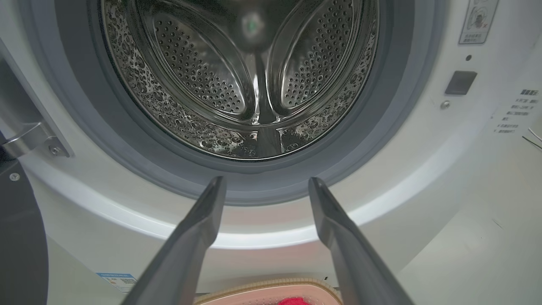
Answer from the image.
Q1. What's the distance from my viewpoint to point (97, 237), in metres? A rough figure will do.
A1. About 0.28 m.

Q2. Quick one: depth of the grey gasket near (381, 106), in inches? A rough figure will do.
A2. About 8 in.

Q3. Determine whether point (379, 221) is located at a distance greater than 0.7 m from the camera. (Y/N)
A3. N.

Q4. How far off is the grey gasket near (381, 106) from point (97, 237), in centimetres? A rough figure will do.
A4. About 39 cm.

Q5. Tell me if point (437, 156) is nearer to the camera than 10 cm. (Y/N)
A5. N.

